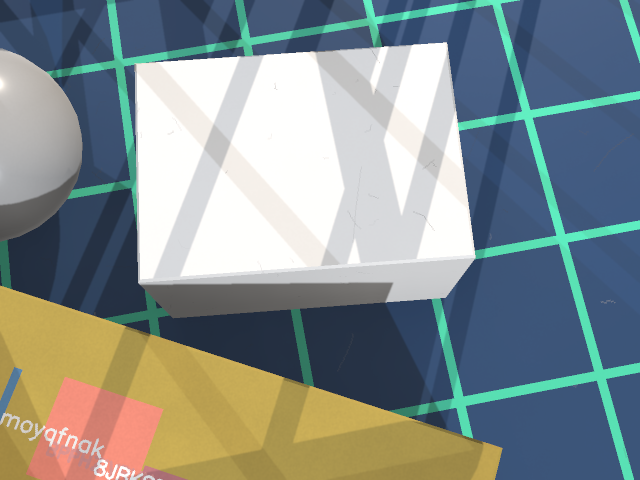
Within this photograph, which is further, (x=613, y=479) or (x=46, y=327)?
(x=613, y=479)

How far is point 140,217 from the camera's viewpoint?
0.788ft

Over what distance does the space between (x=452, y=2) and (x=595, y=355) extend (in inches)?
5.92

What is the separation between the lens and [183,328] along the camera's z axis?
29.2cm

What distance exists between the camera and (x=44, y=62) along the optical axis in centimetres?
32.1

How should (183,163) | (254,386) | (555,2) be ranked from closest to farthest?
1. (254,386)
2. (183,163)
3. (555,2)

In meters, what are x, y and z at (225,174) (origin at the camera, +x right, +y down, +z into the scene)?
(-0.029, -0.020, 0.244)

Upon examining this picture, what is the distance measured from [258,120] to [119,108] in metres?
0.09

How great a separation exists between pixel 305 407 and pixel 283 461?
15mm

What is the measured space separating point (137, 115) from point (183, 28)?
8.9 centimetres

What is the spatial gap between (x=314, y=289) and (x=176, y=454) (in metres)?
0.07

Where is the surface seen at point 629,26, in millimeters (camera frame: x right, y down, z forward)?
(125, -86, 325)

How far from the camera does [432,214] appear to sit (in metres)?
0.24

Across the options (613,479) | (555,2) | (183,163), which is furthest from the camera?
(555,2)

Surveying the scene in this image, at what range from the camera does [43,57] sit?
12.65 inches

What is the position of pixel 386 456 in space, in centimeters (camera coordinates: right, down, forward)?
(1.8, 5.7, 21.4)

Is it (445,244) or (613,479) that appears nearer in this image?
(445,244)

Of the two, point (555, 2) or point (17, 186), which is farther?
point (555, 2)

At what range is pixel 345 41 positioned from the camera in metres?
0.32

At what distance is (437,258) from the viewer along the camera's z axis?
0.24 metres

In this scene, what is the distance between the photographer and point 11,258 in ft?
0.98

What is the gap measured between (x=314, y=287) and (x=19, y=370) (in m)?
0.09

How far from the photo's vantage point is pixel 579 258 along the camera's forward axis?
0.30 metres
